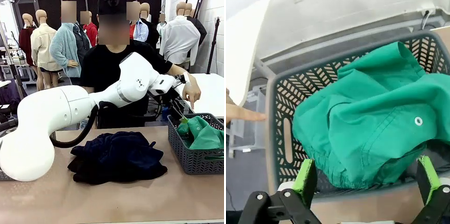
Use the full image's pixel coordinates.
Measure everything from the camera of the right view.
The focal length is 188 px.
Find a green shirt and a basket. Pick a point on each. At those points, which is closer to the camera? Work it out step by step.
Green shirt: pixel (390, 120), depth ≈ 20.9 cm
Basket: pixel (277, 131), depth ≈ 29.1 cm
Depths: 20.9 < 29.1
Closer to the camera: green shirt
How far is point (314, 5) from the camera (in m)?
1.32
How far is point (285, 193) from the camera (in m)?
0.09
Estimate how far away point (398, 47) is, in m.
0.29
